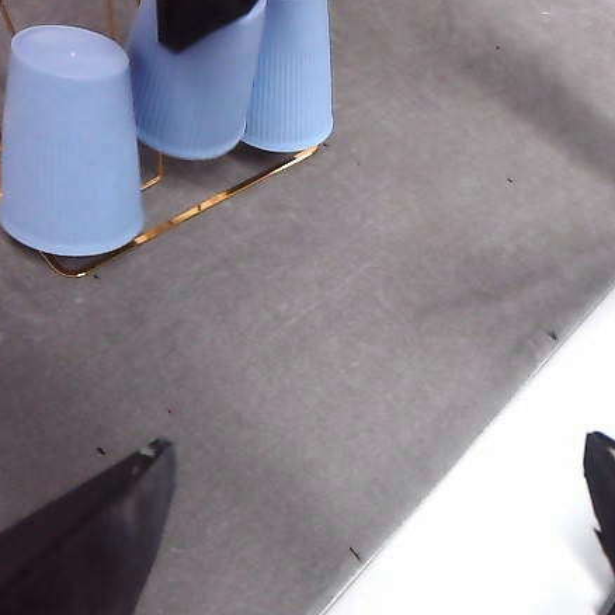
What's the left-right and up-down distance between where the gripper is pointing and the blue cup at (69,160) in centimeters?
16.6 to the left and 2.2 up
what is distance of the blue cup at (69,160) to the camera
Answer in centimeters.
34.0
